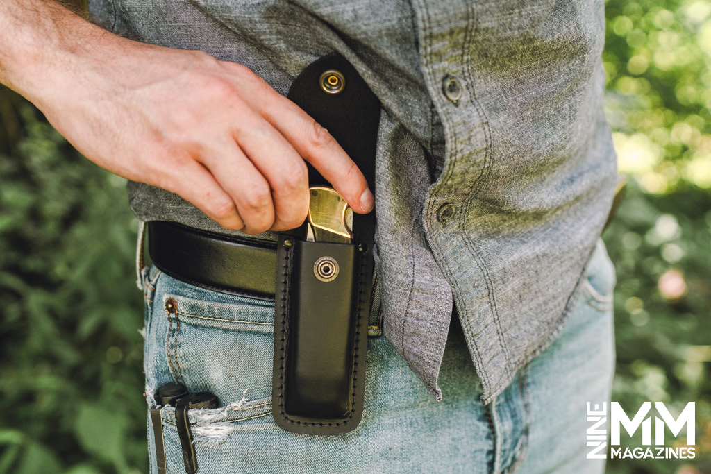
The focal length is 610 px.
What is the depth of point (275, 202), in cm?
35.1
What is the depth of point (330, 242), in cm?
37.6
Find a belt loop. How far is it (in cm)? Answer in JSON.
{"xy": [140, 255], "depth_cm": 45.0}
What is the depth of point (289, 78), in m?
0.370
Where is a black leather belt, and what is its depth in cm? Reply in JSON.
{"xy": [214, 259], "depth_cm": 38.4}
